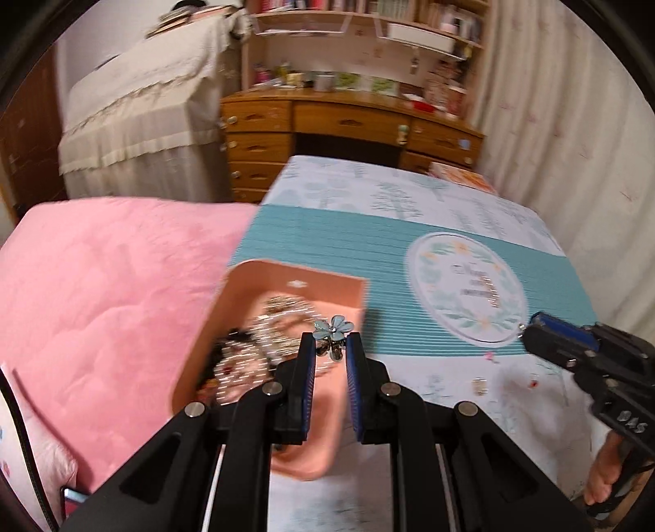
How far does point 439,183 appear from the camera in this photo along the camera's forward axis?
499 mm

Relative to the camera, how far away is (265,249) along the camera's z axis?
32.2cm

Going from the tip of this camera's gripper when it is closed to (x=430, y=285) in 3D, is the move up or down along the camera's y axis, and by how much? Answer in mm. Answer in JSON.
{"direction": "up", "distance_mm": 25}

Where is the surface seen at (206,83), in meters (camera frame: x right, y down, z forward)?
(-0.562, -0.915, 0.822)

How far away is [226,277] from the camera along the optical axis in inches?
8.89

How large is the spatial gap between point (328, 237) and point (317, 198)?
10.2 cm

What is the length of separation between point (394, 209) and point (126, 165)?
4.748 feet

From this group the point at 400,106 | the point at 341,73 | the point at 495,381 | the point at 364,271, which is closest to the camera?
the point at 495,381

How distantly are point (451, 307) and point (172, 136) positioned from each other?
128.3 centimetres

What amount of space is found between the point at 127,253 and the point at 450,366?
0.667 meters

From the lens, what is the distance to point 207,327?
0.660 ft

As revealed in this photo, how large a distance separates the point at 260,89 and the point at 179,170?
1.923 feet

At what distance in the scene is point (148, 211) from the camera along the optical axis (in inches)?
22.35

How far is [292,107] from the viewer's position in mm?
879

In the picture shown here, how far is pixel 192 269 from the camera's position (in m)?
0.450

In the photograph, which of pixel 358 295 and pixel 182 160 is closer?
pixel 358 295

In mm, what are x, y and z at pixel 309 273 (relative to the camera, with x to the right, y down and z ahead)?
(-16, -4, 239)

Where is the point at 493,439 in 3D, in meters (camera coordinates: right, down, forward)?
(0.047, 0.046, 0.048)

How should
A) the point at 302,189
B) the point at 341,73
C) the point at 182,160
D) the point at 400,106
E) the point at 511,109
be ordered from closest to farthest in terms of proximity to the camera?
the point at 302,189
the point at 511,109
the point at 400,106
the point at 182,160
the point at 341,73

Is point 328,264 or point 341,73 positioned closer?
point 328,264

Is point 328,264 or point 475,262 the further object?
point 475,262

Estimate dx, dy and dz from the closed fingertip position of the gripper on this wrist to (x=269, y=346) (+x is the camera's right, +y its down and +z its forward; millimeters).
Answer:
(-48, 24, 78)

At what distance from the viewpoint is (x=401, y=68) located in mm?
1027

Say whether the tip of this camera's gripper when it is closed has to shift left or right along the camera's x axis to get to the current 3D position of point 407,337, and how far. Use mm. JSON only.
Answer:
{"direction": "right", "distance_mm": 85}

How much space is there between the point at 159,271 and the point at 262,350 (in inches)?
14.91

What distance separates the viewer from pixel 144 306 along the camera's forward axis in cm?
38.6

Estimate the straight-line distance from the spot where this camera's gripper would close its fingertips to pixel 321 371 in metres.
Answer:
0.101
